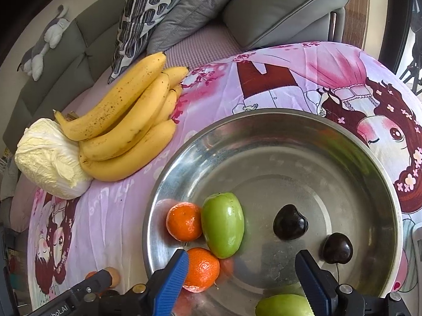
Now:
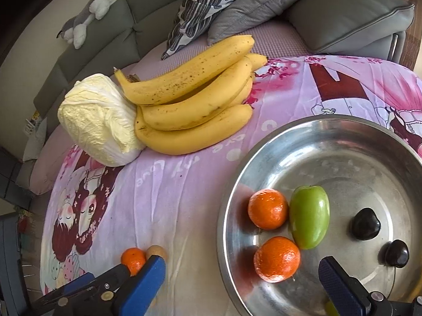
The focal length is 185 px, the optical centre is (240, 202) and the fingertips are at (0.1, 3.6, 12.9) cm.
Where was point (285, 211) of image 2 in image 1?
[199, 222]
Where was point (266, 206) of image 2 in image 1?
[177, 220]
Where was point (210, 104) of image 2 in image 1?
[131, 129]
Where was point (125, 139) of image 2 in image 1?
[70, 175]
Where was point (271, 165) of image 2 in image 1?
[188, 177]
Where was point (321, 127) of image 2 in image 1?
[237, 126]
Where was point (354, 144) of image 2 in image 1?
[276, 137]
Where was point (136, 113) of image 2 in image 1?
[79, 148]
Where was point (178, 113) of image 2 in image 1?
[107, 143]
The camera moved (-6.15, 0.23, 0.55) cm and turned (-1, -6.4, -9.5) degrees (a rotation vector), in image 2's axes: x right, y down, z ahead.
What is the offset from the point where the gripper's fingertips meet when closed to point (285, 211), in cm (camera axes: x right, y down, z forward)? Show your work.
Match in image 1: (199, 222)
Lens distortion: small
Without the rotation = (199, 222) rotated by (1, 6.4, 9.5) degrees = (218, 213)
Shift in x = 218 - 285 = -67 px
Pixels from centre = 218 - 240 = -22 px
Depth = (focal length × move right - pixels from centre × move ahead) / shift = (185 × (-6.15) - (-22) × 0.55) / (-67) = (-1137.75 - (-12.1)) / (-67) = -1125.65 / (-67) = 16.8 cm
Right of the camera = (x - centre x) × depth / focal length = (285 - 240) × 16.8 / 185 = 4.1 cm
Down from the camera = (y - centre y) × depth / focal length = (211 - 202) × 16.8 / 185 = 0.8 cm
From the fingertips = (right, down, depth) - fingertips = (4.1, 0.8, 16.8) - (0.1, 3.6, 12.9) = (4.0, -2.8, 3.9) cm
Would closing now pinch that exact spot? no
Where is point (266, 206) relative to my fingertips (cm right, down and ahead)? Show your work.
Match in image 1: (177, 220)
Lens distortion: small
Without the rotation = (177, 220) rotated by (1, 6.4, 9.5) degrees = (198, 208)
Shift in x = 198 - 266 = -68 px
Pixels from centre = 198 - 240 = -42 px
Depth = (focal length × move right - pixels from centre × move ahead) / shift = (185 × (-6.15) - (-42) × 0.55) / (-68) = (-1137.75 - (-23.1)) / (-68) = -1114.65 / (-68) = 16.4 cm
Right of the camera = (x - centre x) × depth / focal length = (266 - 240) × 16.4 / 185 = 2.3 cm
Down from the camera = (y - centre y) × depth / focal length = (206 - 202) × 16.4 / 185 = 0.4 cm
From the fingertips = (right, down, depth) - fingertips = (2.3, 0.4, 16.4) - (0.1, 3.6, 12.9) = (2.2, -3.2, 3.5) cm
Would closing now pinch that exact spot? no
